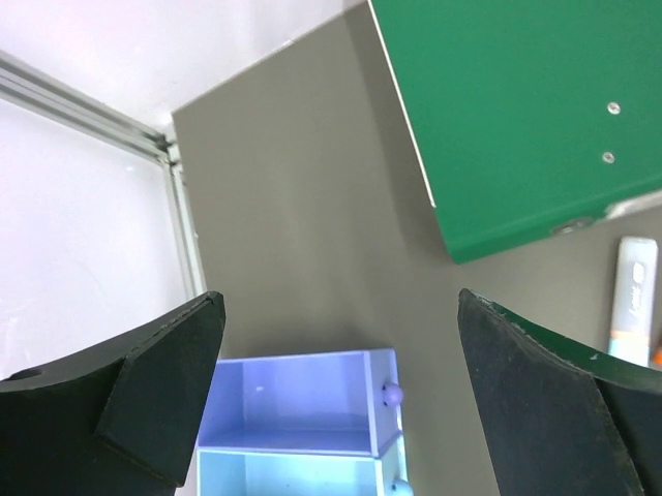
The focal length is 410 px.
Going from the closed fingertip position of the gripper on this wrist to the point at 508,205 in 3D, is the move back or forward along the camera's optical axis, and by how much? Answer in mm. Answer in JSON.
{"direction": "forward", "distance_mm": 127}

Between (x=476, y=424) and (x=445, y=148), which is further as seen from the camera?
(x=476, y=424)

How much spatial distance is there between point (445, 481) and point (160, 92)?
50.9 cm

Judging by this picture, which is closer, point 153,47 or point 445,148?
point 445,148

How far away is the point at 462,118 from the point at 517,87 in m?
0.042

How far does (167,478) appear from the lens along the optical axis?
102 millimetres

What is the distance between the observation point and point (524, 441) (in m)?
0.094

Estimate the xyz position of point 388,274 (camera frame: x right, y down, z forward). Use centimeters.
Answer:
(4.9, 2.4, 38.1)

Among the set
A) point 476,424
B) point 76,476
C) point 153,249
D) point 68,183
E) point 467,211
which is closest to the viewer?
point 76,476

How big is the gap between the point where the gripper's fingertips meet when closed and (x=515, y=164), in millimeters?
193

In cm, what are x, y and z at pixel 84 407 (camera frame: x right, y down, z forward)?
(-4.4, 2.8, 7.0)

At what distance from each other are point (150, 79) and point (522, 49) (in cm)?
38.8

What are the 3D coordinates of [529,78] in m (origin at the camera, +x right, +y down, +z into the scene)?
(0.135, -0.120, 0.281)

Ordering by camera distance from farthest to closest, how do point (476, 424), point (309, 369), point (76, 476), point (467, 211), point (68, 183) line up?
point (68, 183)
point (309, 369)
point (476, 424)
point (467, 211)
point (76, 476)

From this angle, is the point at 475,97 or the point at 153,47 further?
the point at 153,47

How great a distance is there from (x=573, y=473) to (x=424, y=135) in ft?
0.860

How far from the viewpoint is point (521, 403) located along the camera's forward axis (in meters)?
0.095

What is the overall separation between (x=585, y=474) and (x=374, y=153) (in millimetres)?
359

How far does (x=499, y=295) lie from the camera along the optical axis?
34.2 centimetres

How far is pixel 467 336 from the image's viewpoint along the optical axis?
138 mm

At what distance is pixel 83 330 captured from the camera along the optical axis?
15.27 inches

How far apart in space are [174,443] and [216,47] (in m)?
0.439

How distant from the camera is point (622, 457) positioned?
61 millimetres

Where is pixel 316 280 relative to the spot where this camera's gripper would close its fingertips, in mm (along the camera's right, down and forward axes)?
(-21, 13, 260)

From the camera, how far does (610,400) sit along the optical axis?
0.064 metres

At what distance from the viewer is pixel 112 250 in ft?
1.466

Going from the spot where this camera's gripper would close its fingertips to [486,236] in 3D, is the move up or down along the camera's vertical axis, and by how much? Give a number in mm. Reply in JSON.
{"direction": "up", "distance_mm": 28}
